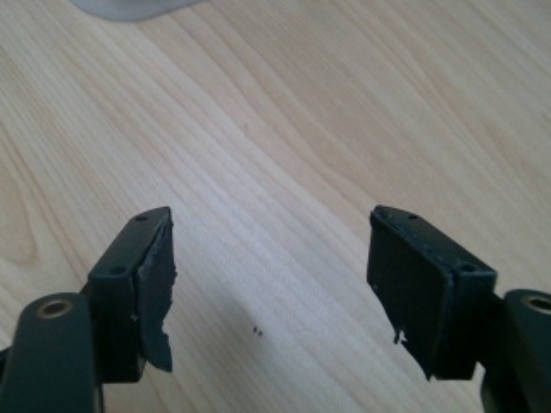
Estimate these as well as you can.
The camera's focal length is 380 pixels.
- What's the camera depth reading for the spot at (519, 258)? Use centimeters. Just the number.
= 20.2
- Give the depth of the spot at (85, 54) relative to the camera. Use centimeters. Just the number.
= 15.7
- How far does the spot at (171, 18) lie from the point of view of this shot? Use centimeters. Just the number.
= 18.3
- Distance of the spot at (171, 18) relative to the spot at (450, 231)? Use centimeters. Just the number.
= 17.5
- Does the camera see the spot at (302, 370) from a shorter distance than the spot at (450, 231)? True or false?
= true
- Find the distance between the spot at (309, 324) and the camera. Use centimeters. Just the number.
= 14.5
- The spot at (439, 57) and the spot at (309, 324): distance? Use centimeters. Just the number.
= 19.8
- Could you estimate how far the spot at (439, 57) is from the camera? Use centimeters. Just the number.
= 24.9
